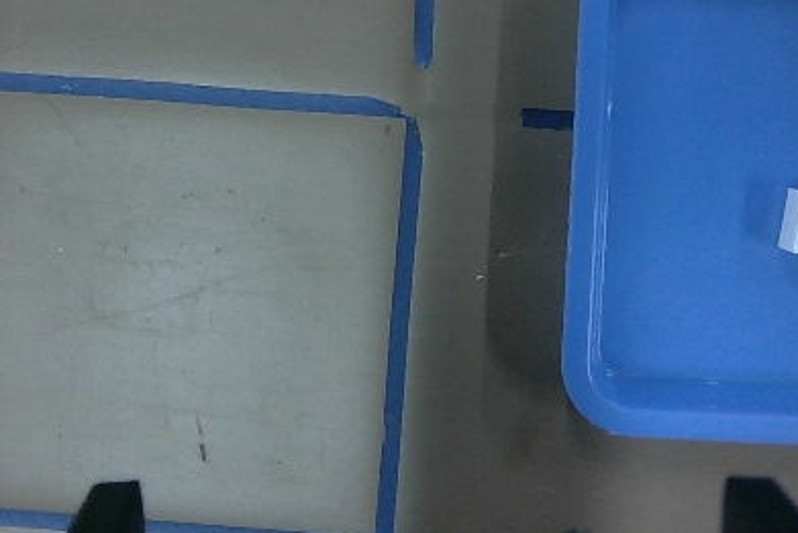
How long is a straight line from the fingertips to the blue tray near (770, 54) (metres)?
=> The gap is 0.405 m.
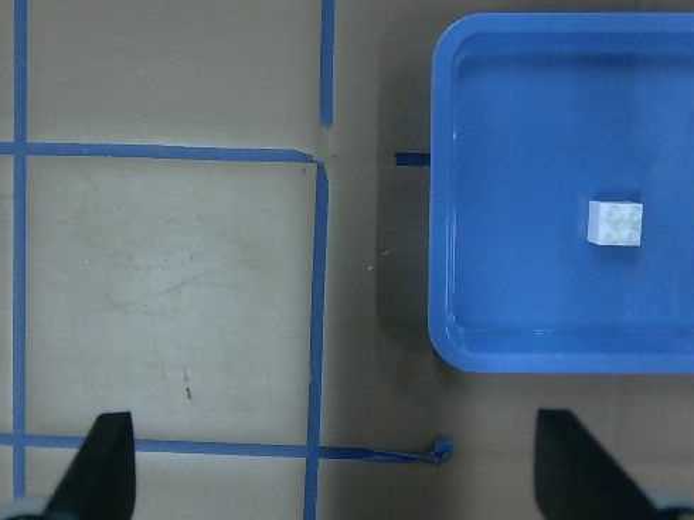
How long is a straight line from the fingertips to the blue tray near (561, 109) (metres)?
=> The gap is 0.412 m.
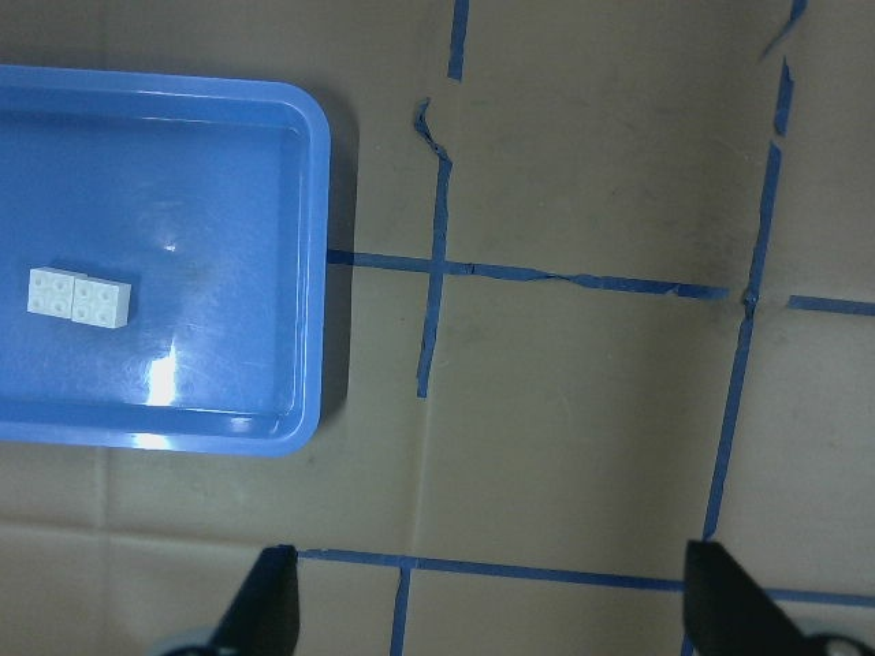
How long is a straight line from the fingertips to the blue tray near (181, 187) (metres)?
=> The gap is 0.401 m.
